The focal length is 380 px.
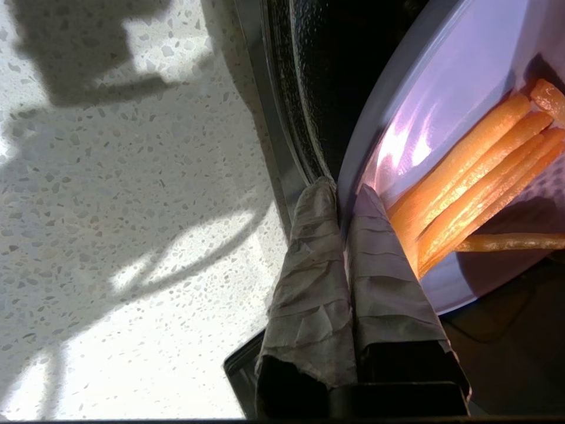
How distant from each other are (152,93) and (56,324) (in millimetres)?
112

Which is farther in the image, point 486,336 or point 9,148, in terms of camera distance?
point 486,336

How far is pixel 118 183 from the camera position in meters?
0.165

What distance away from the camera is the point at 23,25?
121 millimetres

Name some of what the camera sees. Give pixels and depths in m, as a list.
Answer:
- fries [478,176]: 0.166 m

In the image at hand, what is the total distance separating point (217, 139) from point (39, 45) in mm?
79

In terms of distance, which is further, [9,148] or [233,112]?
[233,112]

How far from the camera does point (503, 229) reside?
0.209m

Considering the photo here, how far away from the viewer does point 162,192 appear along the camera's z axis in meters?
0.182

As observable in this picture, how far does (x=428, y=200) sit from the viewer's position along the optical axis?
0.164 m

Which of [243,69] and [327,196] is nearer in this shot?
[327,196]

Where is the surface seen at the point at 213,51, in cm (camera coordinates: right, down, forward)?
(-2.9, -6.8, 16.5)

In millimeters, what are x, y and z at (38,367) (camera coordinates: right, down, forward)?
(-113, 72, 181)

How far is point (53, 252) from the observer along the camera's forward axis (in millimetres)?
160

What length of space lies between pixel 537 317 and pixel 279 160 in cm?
16.1

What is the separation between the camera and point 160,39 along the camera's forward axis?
0.149 meters

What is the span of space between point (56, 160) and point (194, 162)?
58 mm

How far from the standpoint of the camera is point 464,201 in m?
0.173
